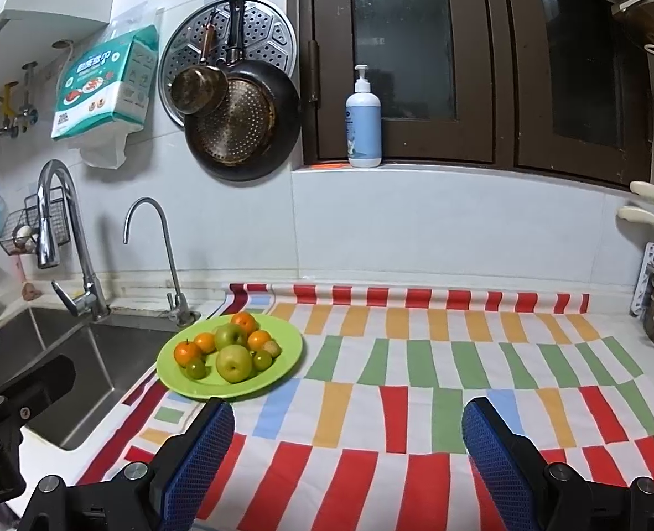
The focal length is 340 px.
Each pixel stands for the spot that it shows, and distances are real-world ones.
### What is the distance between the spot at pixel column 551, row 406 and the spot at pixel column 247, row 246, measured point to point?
Roughly 58.3 cm.

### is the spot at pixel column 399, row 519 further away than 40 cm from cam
no

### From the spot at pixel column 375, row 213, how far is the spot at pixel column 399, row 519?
47.4 cm or so.

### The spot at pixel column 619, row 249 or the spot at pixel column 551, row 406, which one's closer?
The spot at pixel column 551, row 406 is closer.

